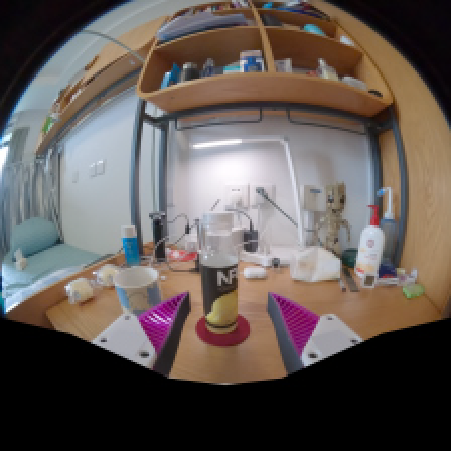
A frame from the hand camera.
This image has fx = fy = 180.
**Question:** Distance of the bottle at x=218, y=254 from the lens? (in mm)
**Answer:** Roughly 223mm.

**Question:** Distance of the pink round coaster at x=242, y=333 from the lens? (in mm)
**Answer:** Roughly 241mm.

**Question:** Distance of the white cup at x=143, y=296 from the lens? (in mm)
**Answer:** Roughly 233mm.

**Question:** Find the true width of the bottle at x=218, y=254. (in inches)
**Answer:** 1.8in

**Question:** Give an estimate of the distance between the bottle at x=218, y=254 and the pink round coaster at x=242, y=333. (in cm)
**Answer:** Roughly 14.0cm.

